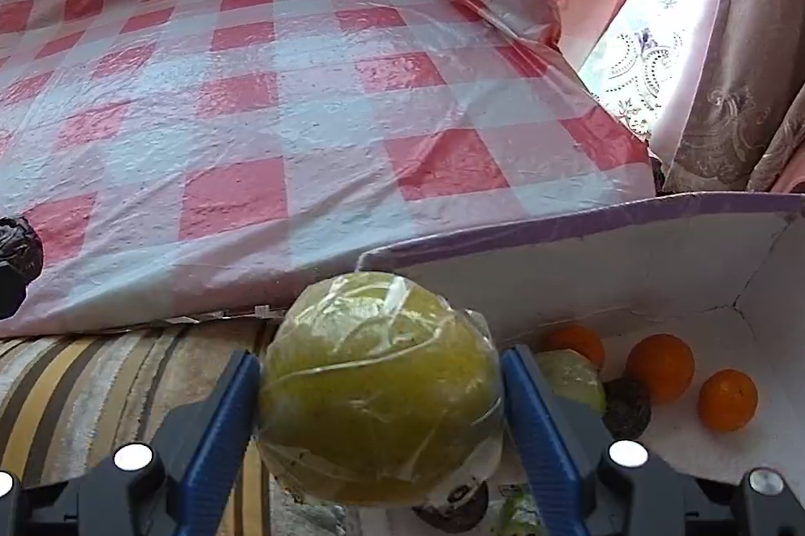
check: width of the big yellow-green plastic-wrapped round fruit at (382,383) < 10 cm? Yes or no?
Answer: Yes
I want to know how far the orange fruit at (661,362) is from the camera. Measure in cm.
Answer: 25.7 cm
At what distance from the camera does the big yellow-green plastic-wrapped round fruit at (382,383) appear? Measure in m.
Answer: 0.095 m
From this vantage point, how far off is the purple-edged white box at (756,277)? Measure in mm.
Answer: 294 mm
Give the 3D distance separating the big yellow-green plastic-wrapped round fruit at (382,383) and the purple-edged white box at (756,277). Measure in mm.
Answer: 341 mm
